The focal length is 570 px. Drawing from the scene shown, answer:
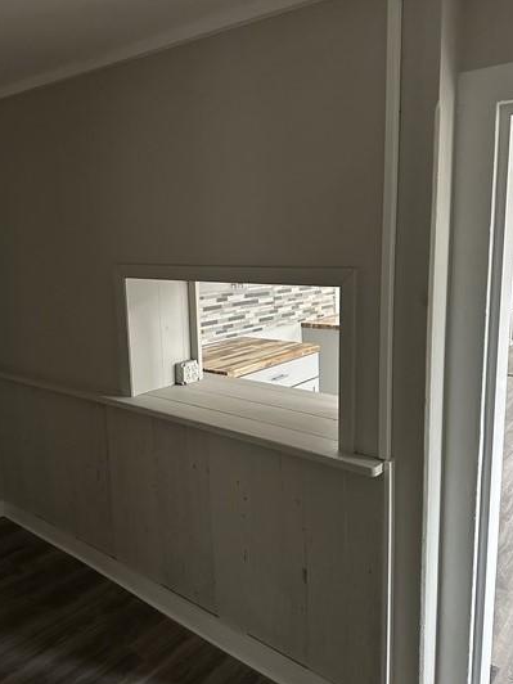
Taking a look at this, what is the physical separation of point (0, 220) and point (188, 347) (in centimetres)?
116

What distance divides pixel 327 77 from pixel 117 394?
1421mm

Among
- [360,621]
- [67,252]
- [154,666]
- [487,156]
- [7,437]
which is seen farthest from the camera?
[7,437]

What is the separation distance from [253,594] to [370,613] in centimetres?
46

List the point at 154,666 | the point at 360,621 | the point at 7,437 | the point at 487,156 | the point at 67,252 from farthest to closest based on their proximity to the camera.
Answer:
the point at 7,437 > the point at 67,252 > the point at 154,666 > the point at 360,621 > the point at 487,156

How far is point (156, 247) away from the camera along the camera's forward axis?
82.0 inches

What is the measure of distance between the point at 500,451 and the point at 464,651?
61cm

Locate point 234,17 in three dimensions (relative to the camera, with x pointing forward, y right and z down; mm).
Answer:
(1702, -65, -964)

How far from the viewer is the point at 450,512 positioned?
1.67 m

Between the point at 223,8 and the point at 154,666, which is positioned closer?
the point at 223,8

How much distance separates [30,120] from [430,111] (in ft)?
5.91

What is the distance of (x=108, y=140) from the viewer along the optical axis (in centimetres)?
217

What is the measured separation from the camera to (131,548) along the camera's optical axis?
2.44m

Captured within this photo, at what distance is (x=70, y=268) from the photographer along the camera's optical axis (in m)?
2.44

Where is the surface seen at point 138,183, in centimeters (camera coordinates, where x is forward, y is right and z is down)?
(210, -43, -58)

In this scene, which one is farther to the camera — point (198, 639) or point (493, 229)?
point (198, 639)

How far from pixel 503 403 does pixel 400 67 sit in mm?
969

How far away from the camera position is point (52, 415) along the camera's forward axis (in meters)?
2.71

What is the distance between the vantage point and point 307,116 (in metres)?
1.62

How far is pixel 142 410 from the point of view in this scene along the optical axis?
2182mm

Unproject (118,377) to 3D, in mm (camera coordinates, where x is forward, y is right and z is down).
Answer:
(2316, -555, 142)

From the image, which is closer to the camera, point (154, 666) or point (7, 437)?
point (154, 666)

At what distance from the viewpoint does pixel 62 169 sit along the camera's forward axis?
93.8 inches
